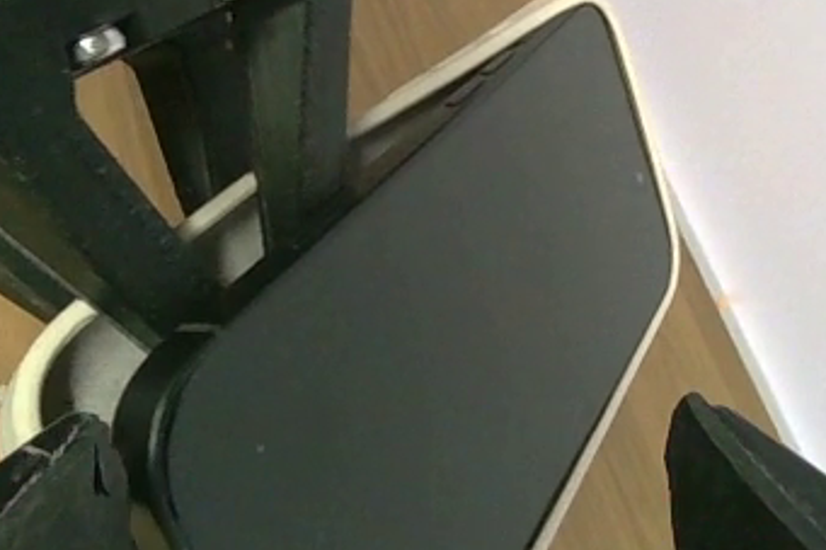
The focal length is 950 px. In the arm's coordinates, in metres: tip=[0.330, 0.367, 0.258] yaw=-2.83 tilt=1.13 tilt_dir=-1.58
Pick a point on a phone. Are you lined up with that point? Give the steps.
Phone: pixel (359, 459)
Going straight down, the gripper lands at: (306, 497)
Error right in the picture ~ 0.009 m
Error up in the picture ~ 0.005 m
Picture right, in the arm's axes = (cos(yaw), sin(yaw)) = (cos(-2.83), sin(-2.83)) = (-0.952, -0.307)
Picture up, in the arm's axes = (-sin(yaw), cos(yaw)) = (0.307, -0.952)
Move = error right * picture right + error up * picture up = 0.009 * (-0.952, -0.307) + 0.005 * (0.307, -0.952) = (-0.007, -0.008) m
Goal = tip + move = (0.330, 0.367) + (-0.007, -0.008) = (0.323, 0.359) m
Length of the move = sqrt((-0.007)**2 + (-0.008)**2) = 0.011 m
Lined up (within 0.02 m)? 0.011 < 0.02, so yes
